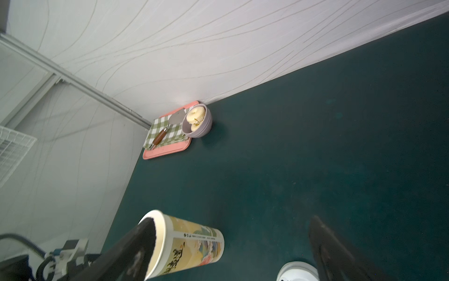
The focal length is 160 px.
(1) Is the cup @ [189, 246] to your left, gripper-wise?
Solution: yes
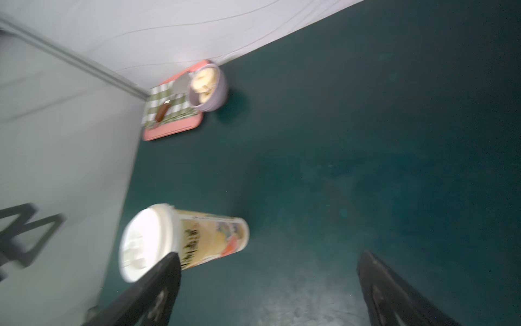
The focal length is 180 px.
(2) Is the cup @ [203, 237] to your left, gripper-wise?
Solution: yes
